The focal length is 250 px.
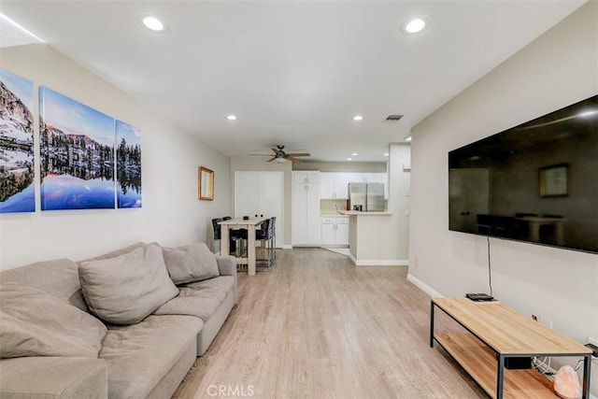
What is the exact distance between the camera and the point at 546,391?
60.7 inches

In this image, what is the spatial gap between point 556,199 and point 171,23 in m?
2.73

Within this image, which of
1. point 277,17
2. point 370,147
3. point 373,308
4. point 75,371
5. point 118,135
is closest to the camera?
point 75,371

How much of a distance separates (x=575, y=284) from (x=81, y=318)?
124 inches

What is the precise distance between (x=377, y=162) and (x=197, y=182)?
5278mm

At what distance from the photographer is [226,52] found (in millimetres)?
2016

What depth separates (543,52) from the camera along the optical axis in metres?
1.84

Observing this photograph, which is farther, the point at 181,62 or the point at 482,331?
the point at 181,62

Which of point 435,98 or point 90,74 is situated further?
point 435,98

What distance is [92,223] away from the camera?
2.30 metres

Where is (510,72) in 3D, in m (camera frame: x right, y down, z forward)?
(1.79, -1.07, 2.13)

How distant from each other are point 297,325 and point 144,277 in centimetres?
156

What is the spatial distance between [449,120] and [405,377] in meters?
2.76

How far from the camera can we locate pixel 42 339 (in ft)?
3.92

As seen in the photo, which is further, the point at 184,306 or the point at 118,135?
the point at 118,135

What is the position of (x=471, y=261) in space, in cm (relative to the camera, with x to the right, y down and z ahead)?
(183, 65, 267)

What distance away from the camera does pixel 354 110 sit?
3285 mm

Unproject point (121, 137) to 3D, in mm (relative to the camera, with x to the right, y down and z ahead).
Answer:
(-1888, -658, 2686)

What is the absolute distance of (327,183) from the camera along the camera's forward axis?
24.8ft

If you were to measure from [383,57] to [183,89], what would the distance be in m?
2.01

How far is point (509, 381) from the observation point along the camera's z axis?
1634mm

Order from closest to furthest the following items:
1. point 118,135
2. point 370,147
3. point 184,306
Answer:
1. point 184,306
2. point 118,135
3. point 370,147

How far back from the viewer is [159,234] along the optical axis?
3.44 m
